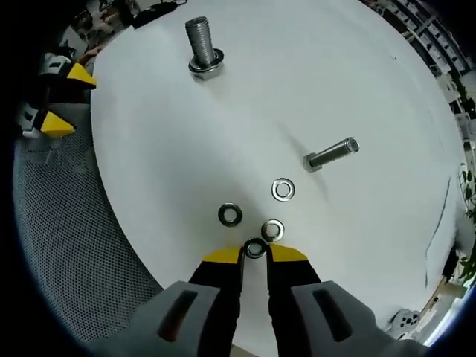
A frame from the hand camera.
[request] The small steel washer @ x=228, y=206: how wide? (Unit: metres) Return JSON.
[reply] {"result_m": 0.020}
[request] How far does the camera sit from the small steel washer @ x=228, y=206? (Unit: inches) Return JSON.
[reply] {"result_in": 5.0}
